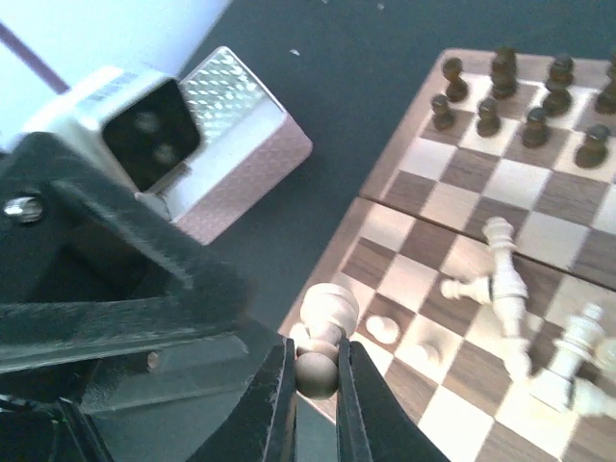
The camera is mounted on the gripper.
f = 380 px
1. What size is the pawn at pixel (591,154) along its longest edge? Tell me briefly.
Roughly 26 mm.
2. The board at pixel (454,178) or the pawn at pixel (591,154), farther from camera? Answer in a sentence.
My answer is the board.
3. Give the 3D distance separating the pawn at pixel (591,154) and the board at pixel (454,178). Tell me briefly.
approx 76 mm
